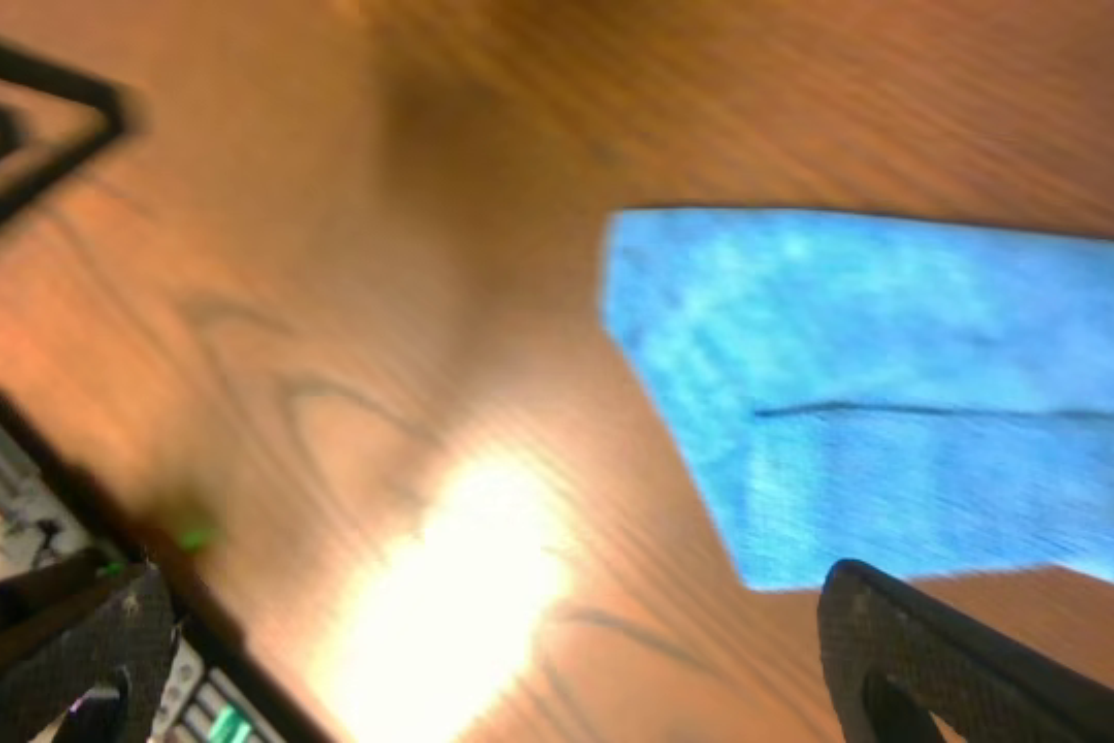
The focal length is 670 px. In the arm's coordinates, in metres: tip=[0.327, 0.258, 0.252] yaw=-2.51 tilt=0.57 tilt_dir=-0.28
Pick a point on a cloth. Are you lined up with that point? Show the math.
Cloth: at (892, 364)
Where the gripper would land: (678, 446)
Gap right in the picture ≈ 0.094 m
Gap up in the picture ≈ 0.042 m
Picture right, in the arm's axes = (cos(yaw), sin(yaw)) = (cos(-2.51), sin(-2.51)) = (-0.807, -0.590)
Picture up, in the arm's axes = (-sin(yaw), cos(yaw)) = (0.590, -0.807)
Move = gap right · picture right + gap up · picture up = 0.094 · (-0.807, -0.590) + 0.042 · (0.590, -0.807) = (-0.051, -0.089) m
Target = tip + move = (0.327, 0.258) + (-0.051, -0.089) = (0.276, 0.169) m
Distance to move = √((-0.051)² + (-0.089)²) = 0.103 m
Lined up (within 0.02 m)? 0.103 ≥ 0.02, so no
